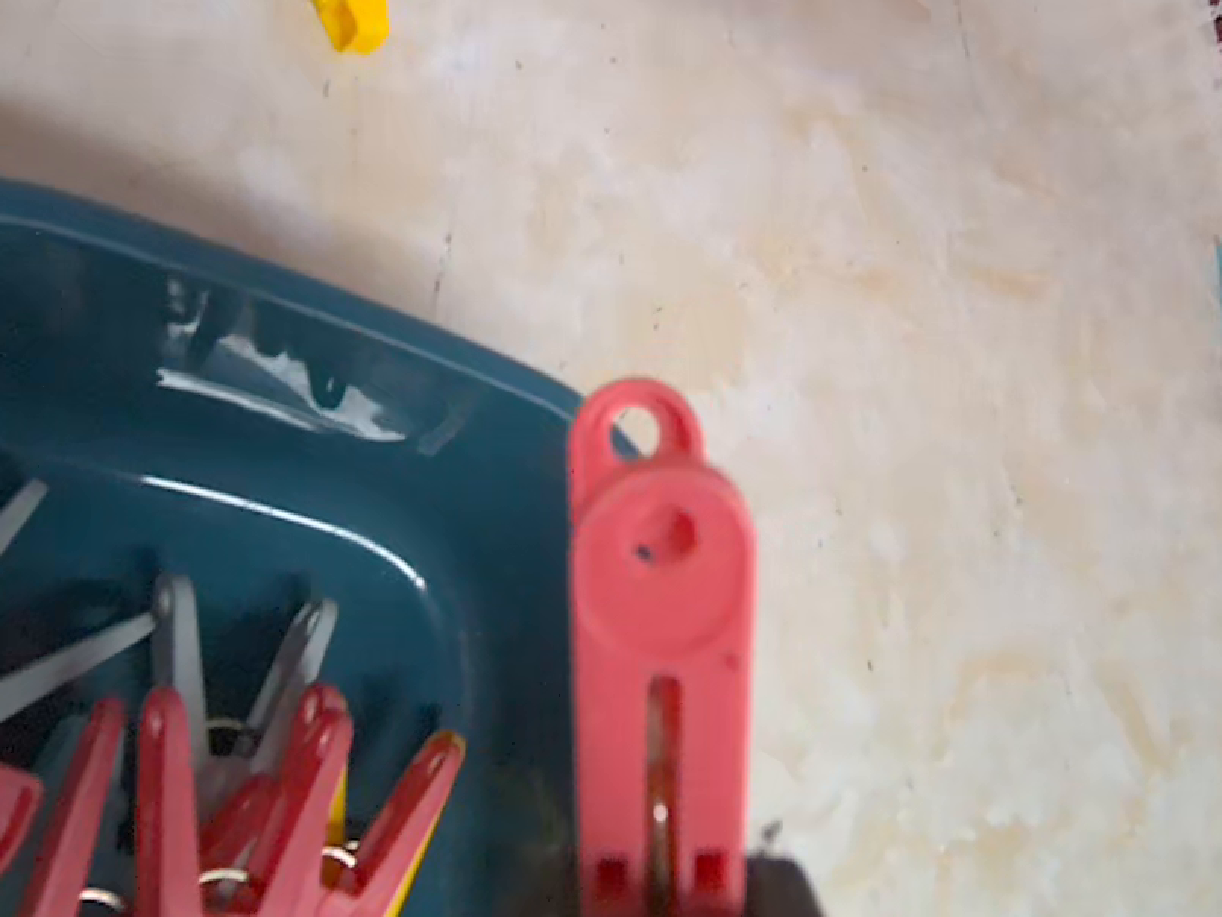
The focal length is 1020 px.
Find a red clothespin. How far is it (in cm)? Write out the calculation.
Pixel: (662, 557)
Endpoints: (576, 746), (747, 743)
Apparent size = √((747 − 576)² + (746 − 743)²) = 171 px
Physical size ≈ 1.4 cm
Distance = focal length × physical size / apparent size = 1020 × 1.4 / 171 = 8.4 cm
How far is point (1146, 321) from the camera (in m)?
0.507
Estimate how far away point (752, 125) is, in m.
0.330
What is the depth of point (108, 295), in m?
0.136
